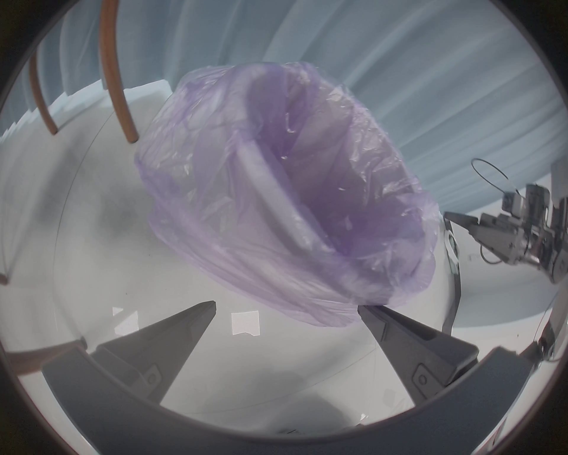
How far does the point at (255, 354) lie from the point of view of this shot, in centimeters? That's 23.2 centimeters.
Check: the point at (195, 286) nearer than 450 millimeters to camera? yes
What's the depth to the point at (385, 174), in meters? That's 0.158 meters.
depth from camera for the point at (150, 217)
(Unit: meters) Somewhere near 0.216 meters.
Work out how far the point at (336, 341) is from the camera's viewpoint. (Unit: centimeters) Looks like 31.2 centimeters.
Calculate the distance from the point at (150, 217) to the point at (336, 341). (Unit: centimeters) 47.7 centimeters or so.
